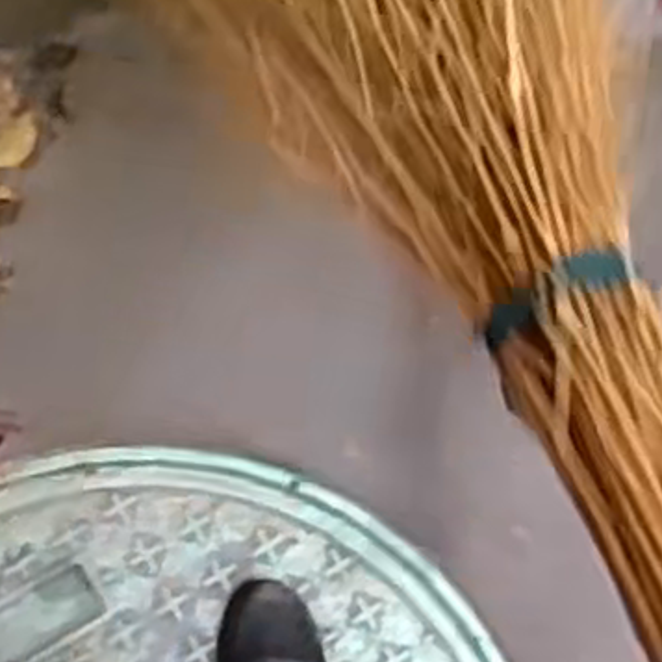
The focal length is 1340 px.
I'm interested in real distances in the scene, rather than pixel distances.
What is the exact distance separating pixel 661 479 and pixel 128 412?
2.610 feet

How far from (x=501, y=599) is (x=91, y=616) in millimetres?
390

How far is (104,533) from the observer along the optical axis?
127.7cm

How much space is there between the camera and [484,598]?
4.369ft

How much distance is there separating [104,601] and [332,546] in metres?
0.219

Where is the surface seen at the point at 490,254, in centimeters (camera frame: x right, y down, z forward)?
(8.0, -3.8, 67.7)

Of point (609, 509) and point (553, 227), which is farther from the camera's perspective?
point (553, 227)

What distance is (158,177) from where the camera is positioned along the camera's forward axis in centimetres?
129.1

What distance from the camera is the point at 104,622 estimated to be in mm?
1277

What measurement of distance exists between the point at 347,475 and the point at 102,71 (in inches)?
18.06

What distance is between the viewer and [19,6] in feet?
4.202

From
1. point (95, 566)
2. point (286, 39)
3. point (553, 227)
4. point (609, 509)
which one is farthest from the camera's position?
point (95, 566)

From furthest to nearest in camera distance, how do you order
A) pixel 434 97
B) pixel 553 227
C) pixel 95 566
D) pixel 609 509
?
pixel 95 566, pixel 434 97, pixel 553 227, pixel 609 509

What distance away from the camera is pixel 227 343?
1.299 metres

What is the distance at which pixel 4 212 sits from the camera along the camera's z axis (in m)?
1.271

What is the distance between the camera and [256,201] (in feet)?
4.231

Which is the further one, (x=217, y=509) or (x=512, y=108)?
(x=217, y=509)

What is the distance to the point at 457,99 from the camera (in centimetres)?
73.1

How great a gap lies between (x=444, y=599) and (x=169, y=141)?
0.514m

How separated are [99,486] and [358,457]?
24.9 centimetres

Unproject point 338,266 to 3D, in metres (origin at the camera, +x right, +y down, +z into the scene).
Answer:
(0.007, -0.063, 1.299)

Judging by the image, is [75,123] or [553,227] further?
[75,123]

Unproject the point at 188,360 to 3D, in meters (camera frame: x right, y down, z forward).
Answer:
(-0.137, 0.028, 1.295)
